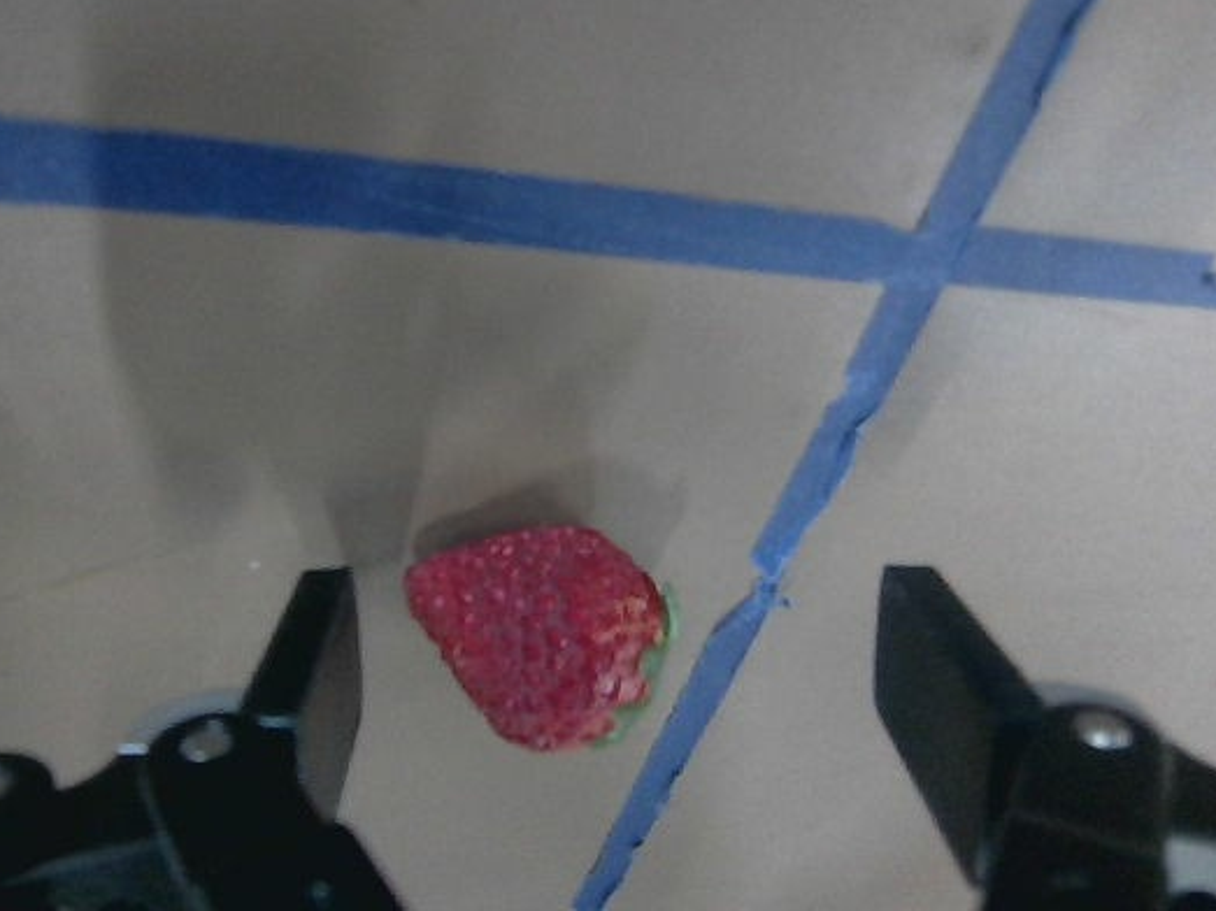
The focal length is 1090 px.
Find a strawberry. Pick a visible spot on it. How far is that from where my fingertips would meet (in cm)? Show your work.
Where the fingertips would meet: pixel (617, 613), depth ~ 15.9 cm
Strawberry: pixel (545, 619), depth ~ 14.8 cm
Ahead = object depth - fingertip depth = 14.8 - 15.9 = -1.1 cm
Right of the fingertips ~ -1.1 cm
Down from the fingertips ~ -0.2 cm
Distance = sqrt(ahead**2 + right**2 + down**2) = sqrt((-1.1)**2 + (-1.1)**2 + (-0.2)**2) = 1.6 cm
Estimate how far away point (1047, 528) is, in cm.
20.3
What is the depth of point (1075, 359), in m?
0.176
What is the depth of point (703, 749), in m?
0.218
